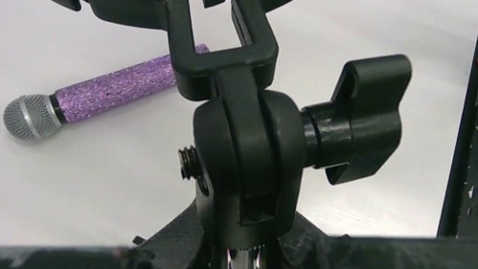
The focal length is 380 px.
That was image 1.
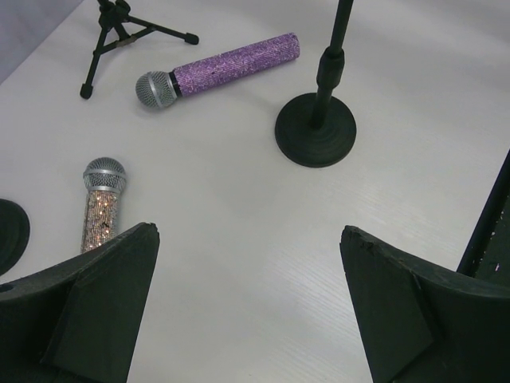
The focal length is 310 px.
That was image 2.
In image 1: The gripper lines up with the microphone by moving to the left.
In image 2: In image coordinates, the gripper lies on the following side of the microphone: right.
